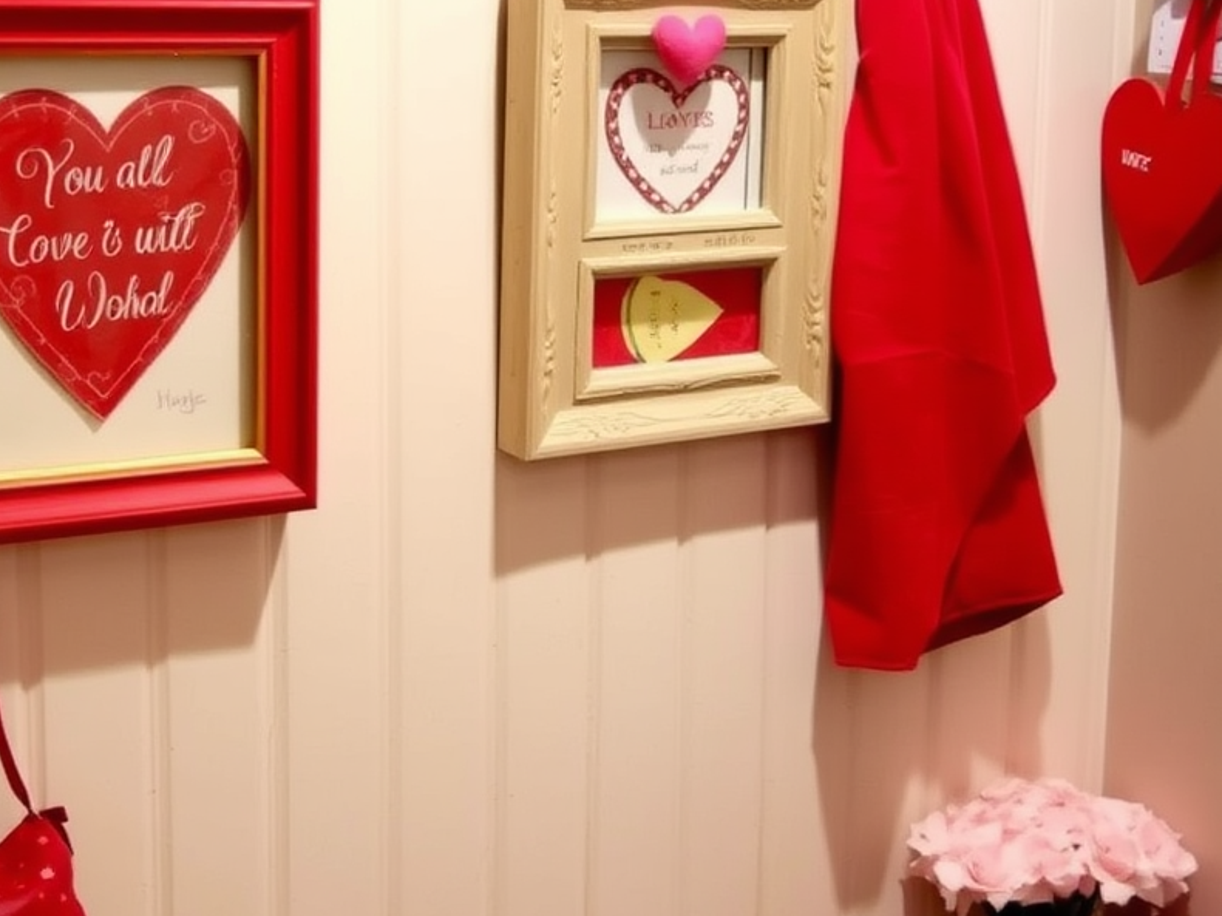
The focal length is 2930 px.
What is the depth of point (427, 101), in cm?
189.0
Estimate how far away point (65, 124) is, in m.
1.731
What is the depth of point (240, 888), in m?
1.888
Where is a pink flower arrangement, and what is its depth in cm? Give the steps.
Position in the image: (1048, 847)
Edge pixels: (907, 842), (1193, 854)
Size in pixels = √((1193 − 907)² + (854 − 842)²) = 286 px
True size ≈ 20.5 cm
Depth = focal length × true size ÷ size in pixels = 2930 × 20.5 ÷ 286 = 210.0 cm
